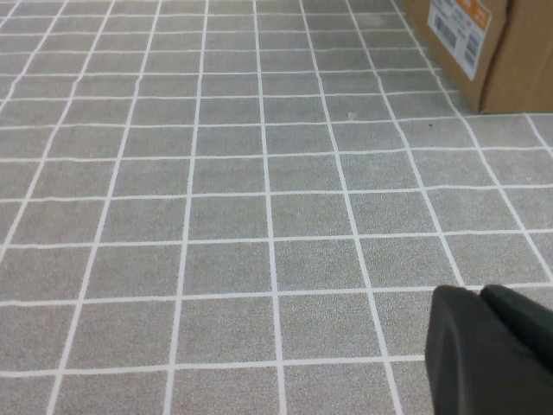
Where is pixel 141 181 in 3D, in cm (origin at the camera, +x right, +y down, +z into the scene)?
(-8.6, -2.5, 34.2)

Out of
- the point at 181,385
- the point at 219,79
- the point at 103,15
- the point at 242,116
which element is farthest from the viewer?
the point at 103,15

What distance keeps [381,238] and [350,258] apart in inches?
1.00

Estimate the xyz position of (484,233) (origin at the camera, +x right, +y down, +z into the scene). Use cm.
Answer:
(12.2, 0.8, 30.6)

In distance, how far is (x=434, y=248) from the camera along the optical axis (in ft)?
0.97

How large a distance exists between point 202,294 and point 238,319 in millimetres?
25

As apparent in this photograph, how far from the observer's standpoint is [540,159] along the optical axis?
0.36 metres

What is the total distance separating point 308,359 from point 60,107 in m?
0.29

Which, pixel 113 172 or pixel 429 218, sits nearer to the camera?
pixel 429 218

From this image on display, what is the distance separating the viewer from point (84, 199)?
32.9 centimetres

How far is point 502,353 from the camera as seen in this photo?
81mm

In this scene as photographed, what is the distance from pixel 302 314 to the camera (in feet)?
0.87

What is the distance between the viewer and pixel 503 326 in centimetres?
8.7

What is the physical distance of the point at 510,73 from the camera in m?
0.37

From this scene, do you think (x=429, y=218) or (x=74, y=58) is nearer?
(x=429, y=218)

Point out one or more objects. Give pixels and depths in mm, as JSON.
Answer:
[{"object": "grey tiled table", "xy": [225, 217], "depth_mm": 317}, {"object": "box", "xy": [471, 39], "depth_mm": 395}]

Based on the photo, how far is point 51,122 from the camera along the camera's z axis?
0.39 meters

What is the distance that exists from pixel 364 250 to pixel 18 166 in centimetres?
23.5
